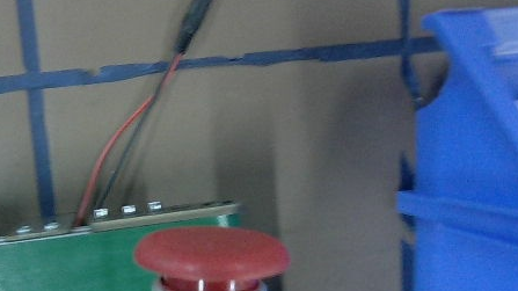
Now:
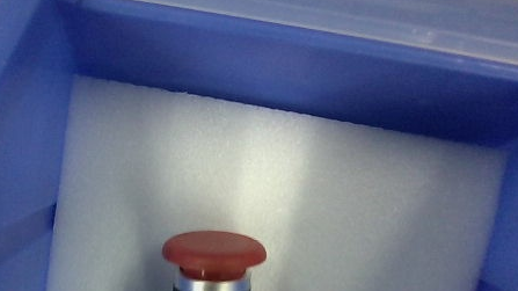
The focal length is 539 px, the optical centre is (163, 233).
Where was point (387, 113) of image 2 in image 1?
out of view
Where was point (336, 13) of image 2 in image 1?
out of view
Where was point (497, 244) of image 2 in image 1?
out of view
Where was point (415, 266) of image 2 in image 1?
out of view
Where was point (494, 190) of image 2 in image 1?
out of view
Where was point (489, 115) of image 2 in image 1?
out of view
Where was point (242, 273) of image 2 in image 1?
moved
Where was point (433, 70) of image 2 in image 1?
out of view
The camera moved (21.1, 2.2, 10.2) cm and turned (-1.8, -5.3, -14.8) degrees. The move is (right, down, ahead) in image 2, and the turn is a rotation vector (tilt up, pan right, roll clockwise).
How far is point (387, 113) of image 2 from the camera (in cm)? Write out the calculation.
Match in image 1: out of view, so can't triangulate
Depth by eye ≈ 19.9 cm
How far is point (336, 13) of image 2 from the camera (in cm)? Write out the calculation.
Match in image 1: out of view, so can't triangulate
Depth by eye ≈ 16.9 cm
